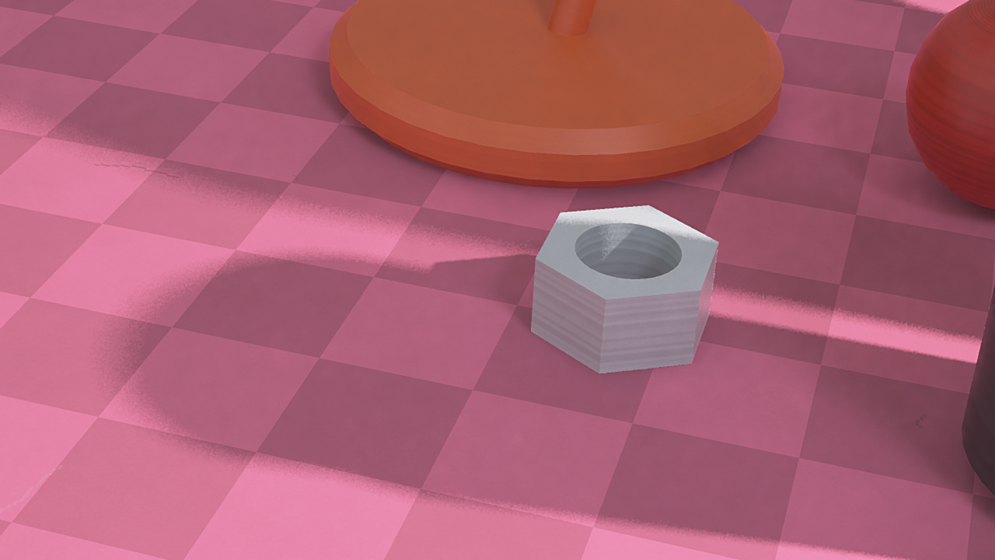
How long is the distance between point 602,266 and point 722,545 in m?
0.09

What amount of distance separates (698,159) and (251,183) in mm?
120

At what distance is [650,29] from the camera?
51.2 cm

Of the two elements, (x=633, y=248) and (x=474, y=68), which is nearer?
(x=633, y=248)

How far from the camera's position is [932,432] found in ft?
1.25

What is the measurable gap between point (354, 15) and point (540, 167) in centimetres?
9.1

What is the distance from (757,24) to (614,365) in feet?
0.55

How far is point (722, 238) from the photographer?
0.45 metres

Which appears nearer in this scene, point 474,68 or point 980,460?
point 980,460

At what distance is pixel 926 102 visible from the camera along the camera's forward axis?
447 millimetres

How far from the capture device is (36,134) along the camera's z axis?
0.48m

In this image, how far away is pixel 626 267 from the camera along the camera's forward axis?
1.369 feet

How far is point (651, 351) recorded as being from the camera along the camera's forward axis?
393mm

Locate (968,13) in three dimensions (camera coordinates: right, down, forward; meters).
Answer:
(0.121, -0.069, 0.446)

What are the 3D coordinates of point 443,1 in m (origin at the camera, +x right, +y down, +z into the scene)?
(-0.016, -0.084, 0.523)

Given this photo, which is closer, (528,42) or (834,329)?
(834,329)

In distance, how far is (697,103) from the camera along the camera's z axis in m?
0.47
